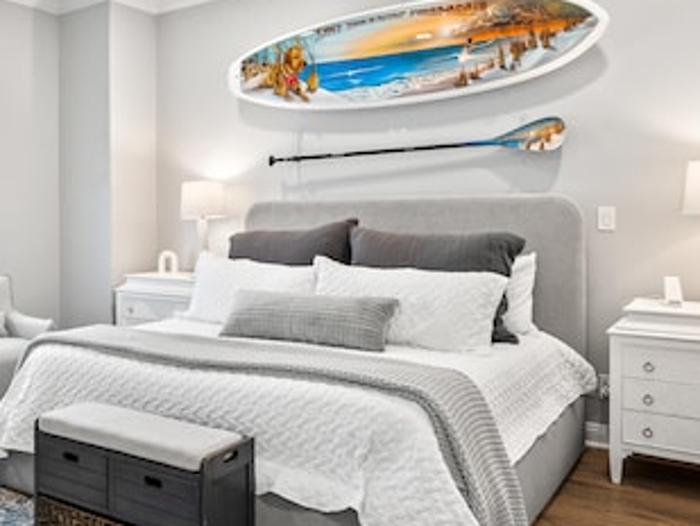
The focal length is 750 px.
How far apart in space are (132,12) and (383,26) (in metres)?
1.93

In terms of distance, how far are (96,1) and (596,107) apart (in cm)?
331

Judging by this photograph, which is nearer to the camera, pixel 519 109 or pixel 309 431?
pixel 309 431

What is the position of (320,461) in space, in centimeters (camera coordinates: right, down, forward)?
(-10, 61, 236)

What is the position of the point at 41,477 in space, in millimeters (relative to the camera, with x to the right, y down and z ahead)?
(-1095, 764, 2550)

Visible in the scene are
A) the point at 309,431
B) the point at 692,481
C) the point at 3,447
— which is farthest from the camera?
the point at 692,481

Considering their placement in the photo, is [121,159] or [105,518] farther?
[121,159]

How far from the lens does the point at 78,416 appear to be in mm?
2488

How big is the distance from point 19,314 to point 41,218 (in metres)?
0.82

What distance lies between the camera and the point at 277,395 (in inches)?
96.6

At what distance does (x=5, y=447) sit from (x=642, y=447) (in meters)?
2.71

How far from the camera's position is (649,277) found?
3.97 m

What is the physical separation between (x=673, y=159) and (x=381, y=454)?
241 cm

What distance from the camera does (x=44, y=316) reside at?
5.18 meters

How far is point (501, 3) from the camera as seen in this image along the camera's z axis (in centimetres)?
417

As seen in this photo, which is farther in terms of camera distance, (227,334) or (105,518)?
(227,334)

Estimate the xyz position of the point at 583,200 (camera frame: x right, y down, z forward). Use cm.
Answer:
(115, -32, 410)

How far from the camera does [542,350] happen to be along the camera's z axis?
139 inches

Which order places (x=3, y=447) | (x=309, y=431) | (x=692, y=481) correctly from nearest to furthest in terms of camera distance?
(x=309, y=431) < (x=3, y=447) < (x=692, y=481)

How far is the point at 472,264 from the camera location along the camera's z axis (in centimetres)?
367

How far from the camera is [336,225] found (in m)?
4.18

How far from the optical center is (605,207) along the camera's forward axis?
405cm

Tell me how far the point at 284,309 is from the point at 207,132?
2355mm
